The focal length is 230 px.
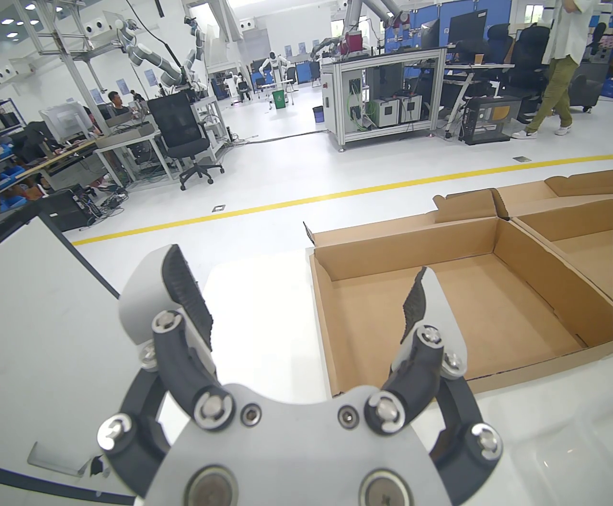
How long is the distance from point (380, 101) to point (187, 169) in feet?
8.359

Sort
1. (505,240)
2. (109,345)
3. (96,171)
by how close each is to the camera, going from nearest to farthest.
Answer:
(505,240), (109,345), (96,171)

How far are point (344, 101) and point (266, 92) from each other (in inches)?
168.69

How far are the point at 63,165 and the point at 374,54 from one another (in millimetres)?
3929

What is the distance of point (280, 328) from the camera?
0.362m

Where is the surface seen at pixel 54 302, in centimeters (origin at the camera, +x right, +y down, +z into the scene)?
(-44.0, 8.3, 38.2)

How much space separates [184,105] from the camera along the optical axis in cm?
260.6

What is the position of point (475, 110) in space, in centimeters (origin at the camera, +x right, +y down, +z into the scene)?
(189.1, -156.1, 231.2)

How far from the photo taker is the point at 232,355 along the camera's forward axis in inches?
13.40

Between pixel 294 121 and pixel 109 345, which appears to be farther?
pixel 294 121

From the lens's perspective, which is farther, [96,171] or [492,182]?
[96,171]

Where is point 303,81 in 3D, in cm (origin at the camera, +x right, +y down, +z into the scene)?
(12.5, -439.6, 562.1)

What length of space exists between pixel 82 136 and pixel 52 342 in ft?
13.661

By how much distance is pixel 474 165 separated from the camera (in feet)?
6.826

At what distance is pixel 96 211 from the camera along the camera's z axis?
272.8 centimetres

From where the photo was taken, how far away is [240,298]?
419 mm

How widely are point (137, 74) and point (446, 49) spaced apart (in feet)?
13.222

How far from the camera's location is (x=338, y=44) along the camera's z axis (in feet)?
8.823

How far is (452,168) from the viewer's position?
2.092 meters

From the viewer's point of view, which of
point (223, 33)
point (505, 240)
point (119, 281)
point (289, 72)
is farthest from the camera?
point (289, 72)

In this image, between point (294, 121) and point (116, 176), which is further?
point (294, 121)

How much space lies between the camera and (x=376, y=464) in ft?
0.163

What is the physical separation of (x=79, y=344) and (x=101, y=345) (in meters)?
0.055
